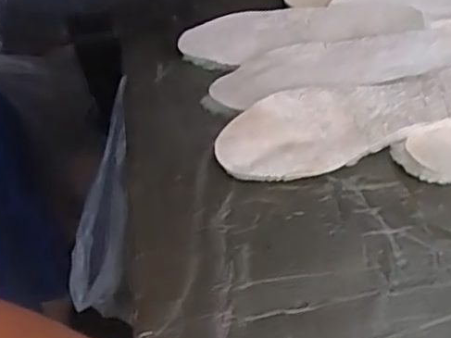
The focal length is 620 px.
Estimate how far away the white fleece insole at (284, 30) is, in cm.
72.0
